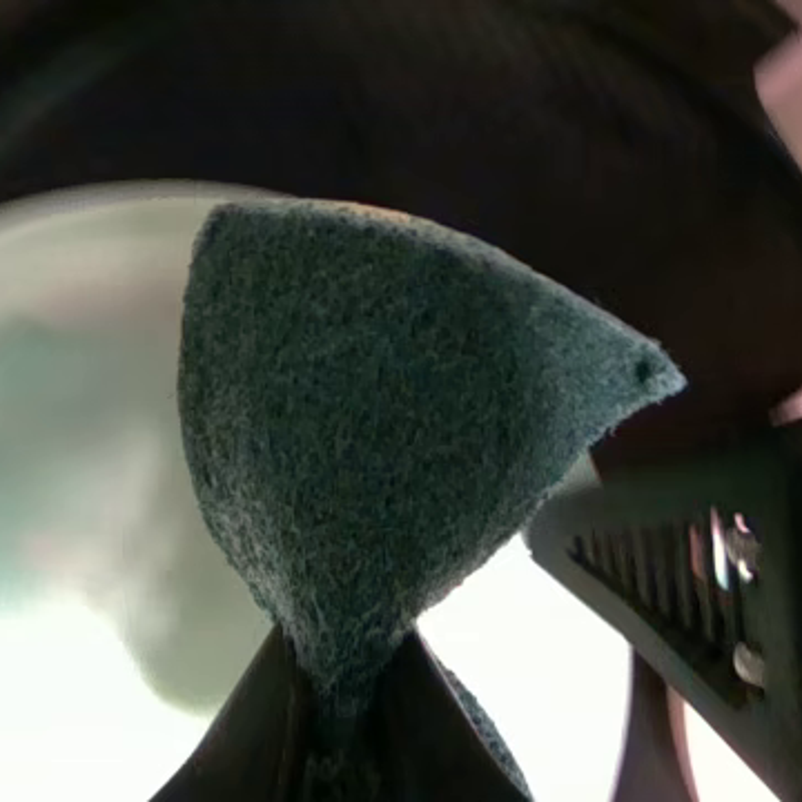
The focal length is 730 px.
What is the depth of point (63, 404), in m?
0.15
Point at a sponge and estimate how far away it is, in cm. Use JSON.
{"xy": [408, 379], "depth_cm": 7.9}
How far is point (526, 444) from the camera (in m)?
0.08
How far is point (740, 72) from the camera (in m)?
0.20
